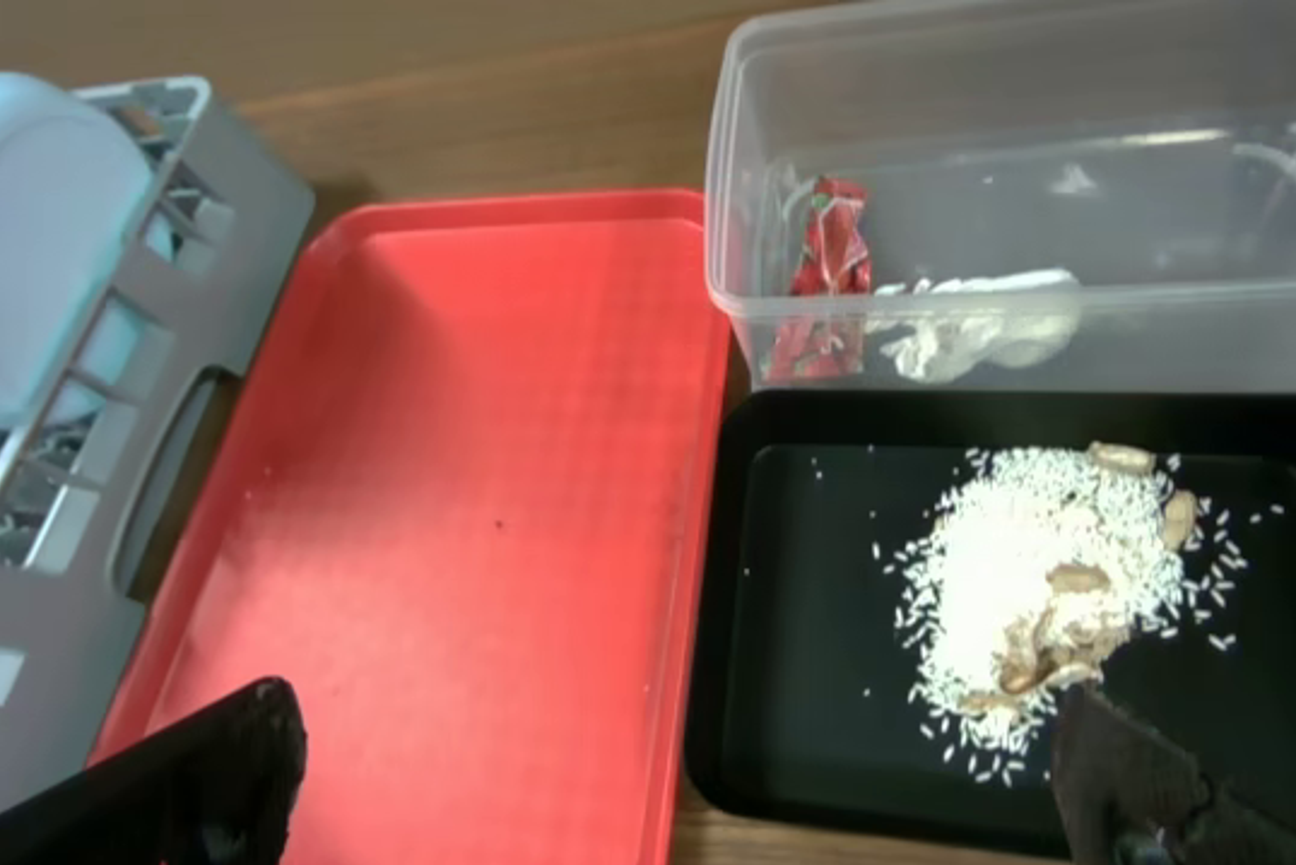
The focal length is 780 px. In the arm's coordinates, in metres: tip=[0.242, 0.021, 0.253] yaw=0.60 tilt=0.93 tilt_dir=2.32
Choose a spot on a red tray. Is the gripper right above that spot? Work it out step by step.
Red tray: pixel (434, 565)
Going straight down, the gripper lands at: (795, 807)
Gap right in the picture ≈ -0.181 m
Gap up in the picture ≈ 0.115 m
Picture right, in the arm's axes = (cos(yaw), sin(yaw)) = (cos(0.60), sin(0.60)) = (0.825, 0.565)
Picture up, in the arm's axes = (-sin(yaw), cos(yaw)) = (-0.565, 0.825)
Move = gap right * picture right + gap up * picture up = -0.181 * (0.825, 0.565) + 0.115 * (-0.565, 0.825) = (-0.214, -0.007) m
Target = tip + move = (0.242, 0.021) + (-0.214, -0.007) = (0.028, 0.014) m
Distance to move = sqrt((-0.214)^2 + (-0.007)^2) = 0.214 m
Lined up (within 0.02 m)? 0.214 >= 0.02, so no
